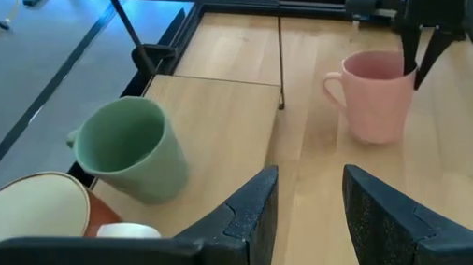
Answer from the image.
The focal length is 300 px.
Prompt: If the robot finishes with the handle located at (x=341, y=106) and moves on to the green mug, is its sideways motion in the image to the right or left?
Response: left

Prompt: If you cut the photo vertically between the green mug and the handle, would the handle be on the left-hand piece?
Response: no

